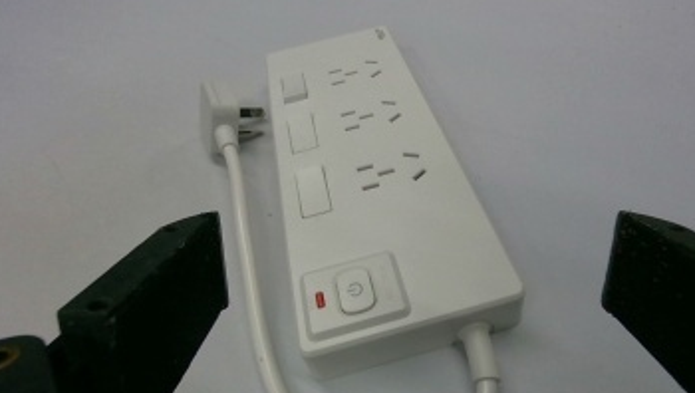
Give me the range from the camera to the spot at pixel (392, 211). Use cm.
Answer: 19 cm
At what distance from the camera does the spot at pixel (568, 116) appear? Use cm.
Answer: 24 cm
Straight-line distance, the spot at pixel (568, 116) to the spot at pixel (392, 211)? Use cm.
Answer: 13 cm
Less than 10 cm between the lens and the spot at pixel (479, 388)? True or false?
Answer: false
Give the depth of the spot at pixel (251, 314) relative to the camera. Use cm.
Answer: 18 cm
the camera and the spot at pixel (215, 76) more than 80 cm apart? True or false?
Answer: false
